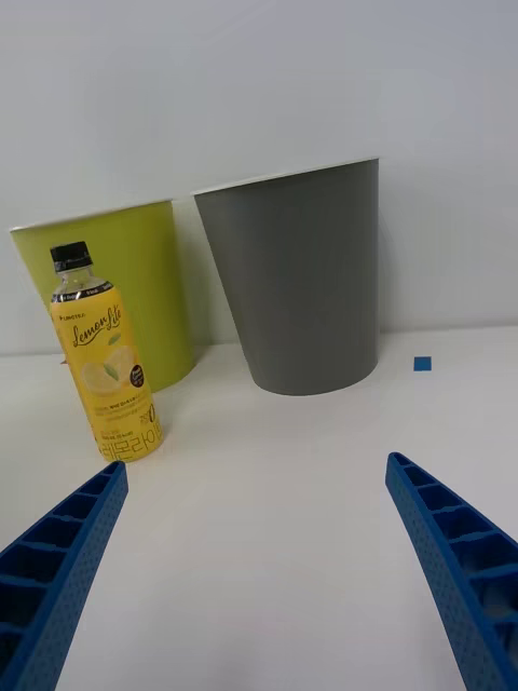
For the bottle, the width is six centimetres.
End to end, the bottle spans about twenty centimetres.
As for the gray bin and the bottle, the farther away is the gray bin.
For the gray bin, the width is seventeen centimetres.
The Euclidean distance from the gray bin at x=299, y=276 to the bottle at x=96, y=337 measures twenty centimetres.
